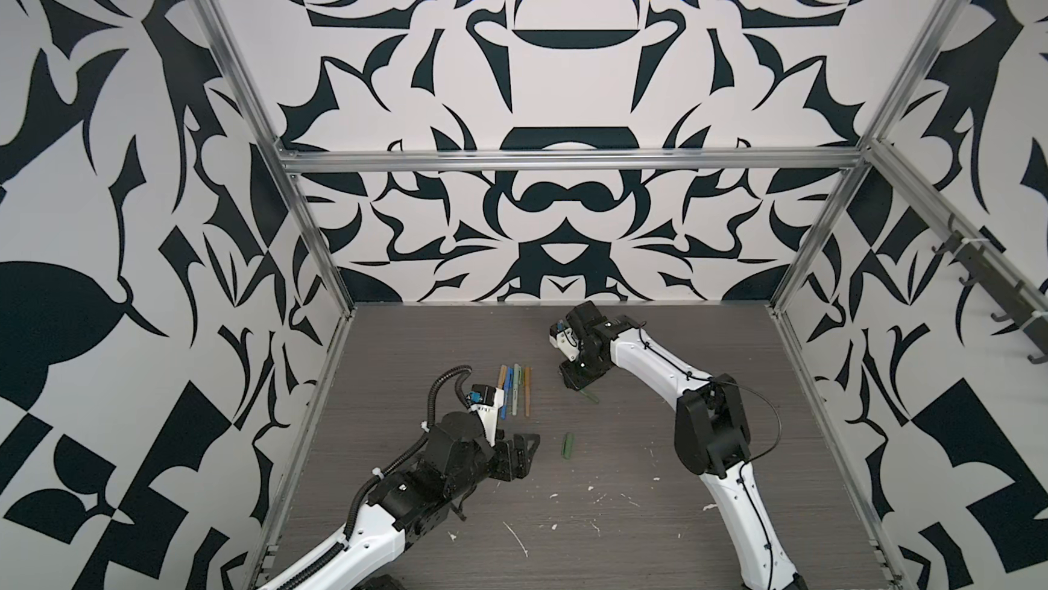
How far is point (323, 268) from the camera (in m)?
1.176
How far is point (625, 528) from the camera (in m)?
0.864
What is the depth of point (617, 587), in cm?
80.2
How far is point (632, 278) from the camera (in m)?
1.244
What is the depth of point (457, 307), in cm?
124.4
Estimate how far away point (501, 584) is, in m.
0.800
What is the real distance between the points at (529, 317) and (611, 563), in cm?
65.9
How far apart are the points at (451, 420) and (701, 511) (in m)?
0.553
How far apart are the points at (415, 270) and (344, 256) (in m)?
0.178
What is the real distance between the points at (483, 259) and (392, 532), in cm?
79.4
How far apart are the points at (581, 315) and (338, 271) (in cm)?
71.6
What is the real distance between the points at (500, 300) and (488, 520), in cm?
63.5
